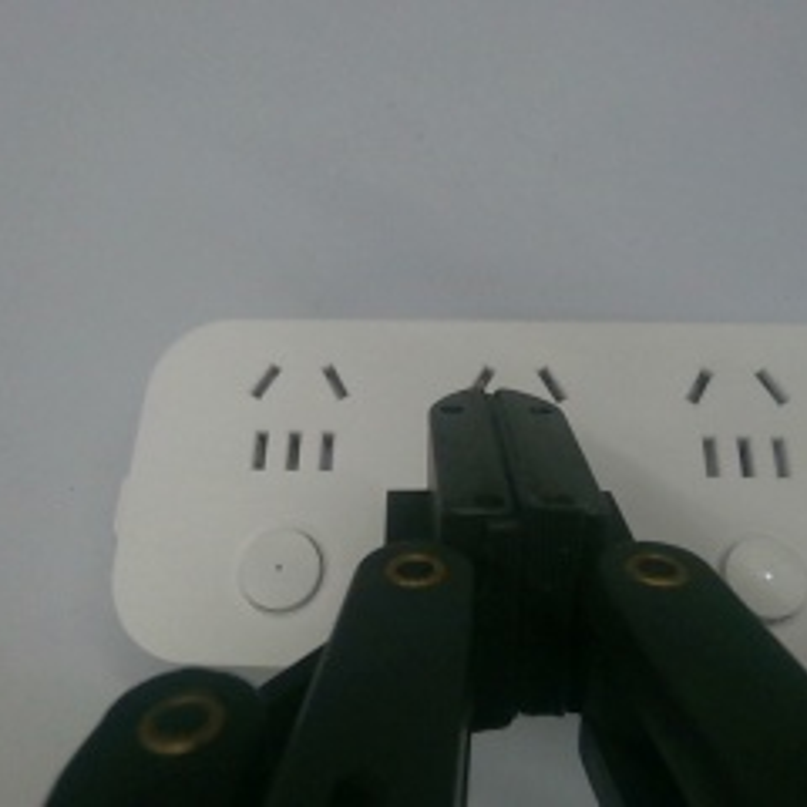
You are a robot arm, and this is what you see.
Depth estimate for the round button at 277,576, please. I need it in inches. 5.0
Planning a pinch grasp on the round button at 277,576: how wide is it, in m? 0.014
